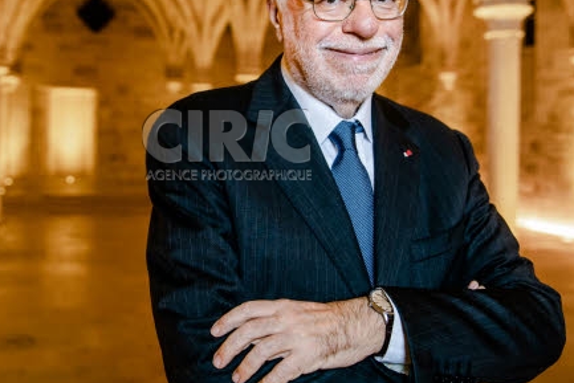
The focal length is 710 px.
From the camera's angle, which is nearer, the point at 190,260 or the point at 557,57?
the point at 190,260

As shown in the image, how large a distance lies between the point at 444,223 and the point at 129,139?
24015 mm

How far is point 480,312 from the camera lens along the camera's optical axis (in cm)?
144

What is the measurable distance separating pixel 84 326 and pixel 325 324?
519 cm

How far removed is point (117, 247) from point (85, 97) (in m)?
14.9

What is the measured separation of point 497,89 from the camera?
7880 millimetres

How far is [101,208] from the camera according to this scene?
15717 millimetres

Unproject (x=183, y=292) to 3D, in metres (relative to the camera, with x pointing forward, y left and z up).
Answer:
(1.35, 0.20, -0.19)

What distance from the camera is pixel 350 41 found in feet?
4.62

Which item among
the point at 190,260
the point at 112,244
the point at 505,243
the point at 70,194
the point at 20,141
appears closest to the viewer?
the point at 190,260

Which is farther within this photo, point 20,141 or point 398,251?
point 20,141

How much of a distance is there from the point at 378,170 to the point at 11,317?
5.66 meters

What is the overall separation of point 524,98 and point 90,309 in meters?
11.6

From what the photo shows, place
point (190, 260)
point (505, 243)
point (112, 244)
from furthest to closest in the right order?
1. point (112, 244)
2. point (505, 243)
3. point (190, 260)

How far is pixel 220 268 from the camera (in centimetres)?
137

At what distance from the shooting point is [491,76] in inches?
313

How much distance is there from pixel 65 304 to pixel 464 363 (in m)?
6.10

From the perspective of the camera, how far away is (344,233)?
143 cm

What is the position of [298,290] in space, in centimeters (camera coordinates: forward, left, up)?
(143, -2, -20)

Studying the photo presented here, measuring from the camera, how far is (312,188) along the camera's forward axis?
1421mm

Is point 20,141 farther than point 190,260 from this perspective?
Yes

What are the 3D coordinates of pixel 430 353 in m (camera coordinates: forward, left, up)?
(1.37, -0.26, -0.30)

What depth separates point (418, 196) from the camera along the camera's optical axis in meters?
1.57
